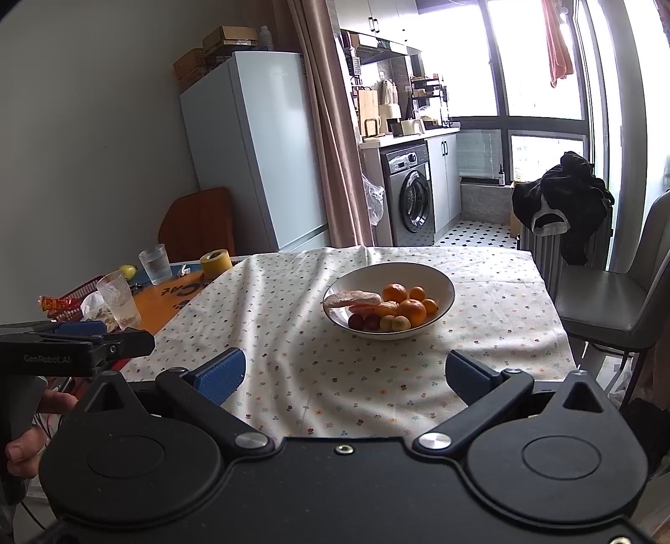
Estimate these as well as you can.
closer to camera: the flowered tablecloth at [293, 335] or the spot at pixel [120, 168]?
the flowered tablecloth at [293, 335]
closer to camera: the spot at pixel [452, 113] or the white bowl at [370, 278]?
the white bowl at [370, 278]
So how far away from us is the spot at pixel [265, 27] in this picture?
111 cm
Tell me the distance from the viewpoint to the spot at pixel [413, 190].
203 cm
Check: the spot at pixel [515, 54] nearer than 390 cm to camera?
yes
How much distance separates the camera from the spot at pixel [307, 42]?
114 cm
